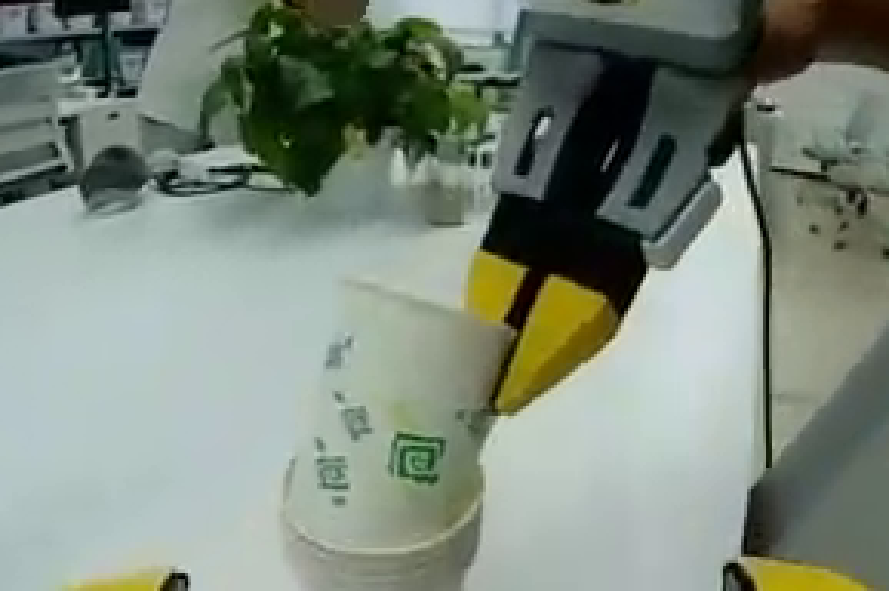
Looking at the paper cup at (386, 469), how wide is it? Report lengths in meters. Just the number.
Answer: 0.055
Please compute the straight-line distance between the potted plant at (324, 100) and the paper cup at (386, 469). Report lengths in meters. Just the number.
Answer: 0.663
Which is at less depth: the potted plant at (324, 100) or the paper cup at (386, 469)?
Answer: paper cup
